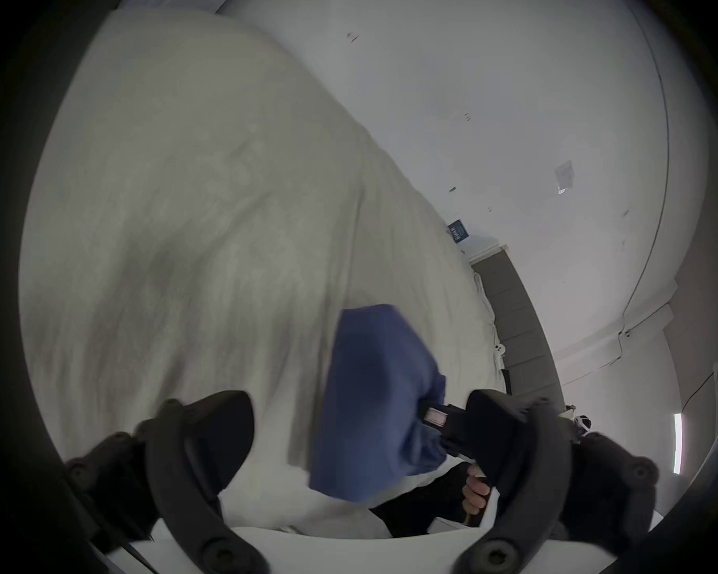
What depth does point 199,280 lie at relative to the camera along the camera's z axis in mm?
120

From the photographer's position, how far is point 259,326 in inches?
5.72

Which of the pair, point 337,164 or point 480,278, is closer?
point 337,164

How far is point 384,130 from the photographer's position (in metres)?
0.925

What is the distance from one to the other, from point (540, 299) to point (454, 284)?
1.782 meters

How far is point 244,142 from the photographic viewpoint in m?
0.193

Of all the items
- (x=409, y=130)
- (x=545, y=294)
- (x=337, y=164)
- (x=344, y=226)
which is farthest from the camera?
(x=545, y=294)

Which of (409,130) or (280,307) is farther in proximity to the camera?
(409,130)

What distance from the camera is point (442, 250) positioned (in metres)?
0.799

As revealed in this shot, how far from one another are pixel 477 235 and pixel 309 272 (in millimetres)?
1532

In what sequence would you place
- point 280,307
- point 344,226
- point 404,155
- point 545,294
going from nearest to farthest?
1. point 280,307
2. point 344,226
3. point 404,155
4. point 545,294

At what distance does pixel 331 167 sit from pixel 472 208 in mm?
1234

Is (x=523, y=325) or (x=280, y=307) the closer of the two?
(x=280, y=307)

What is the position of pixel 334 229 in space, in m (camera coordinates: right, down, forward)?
(-0.030, -0.070, 0.270)

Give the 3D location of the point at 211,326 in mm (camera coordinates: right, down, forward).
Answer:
(-91, 24, 117)

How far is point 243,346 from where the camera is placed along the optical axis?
13.0cm

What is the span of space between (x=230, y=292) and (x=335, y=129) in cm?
48.5

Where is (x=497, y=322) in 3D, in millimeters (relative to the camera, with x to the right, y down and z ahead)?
(808, 206, 1135)

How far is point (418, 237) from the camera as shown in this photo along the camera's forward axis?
1.924 ft

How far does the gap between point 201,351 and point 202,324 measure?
0.016 meters

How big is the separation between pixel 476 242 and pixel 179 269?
168.2cm

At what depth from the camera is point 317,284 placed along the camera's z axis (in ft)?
0.689

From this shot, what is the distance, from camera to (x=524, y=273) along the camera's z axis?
1675mm
